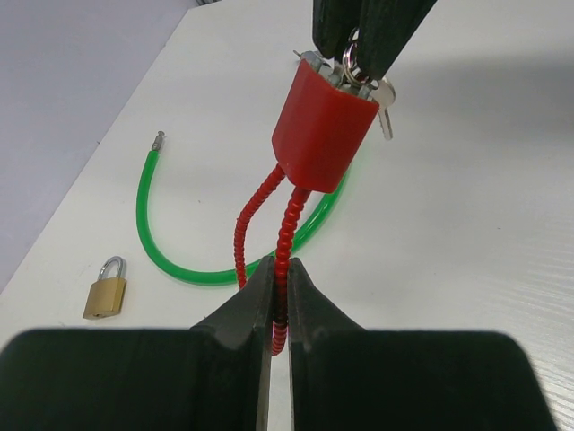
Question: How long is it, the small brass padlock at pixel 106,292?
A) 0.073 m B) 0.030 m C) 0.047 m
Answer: A

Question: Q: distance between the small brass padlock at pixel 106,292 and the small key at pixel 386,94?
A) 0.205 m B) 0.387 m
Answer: B

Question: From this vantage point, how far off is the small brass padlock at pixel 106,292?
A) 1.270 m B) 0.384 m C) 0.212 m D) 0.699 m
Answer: B

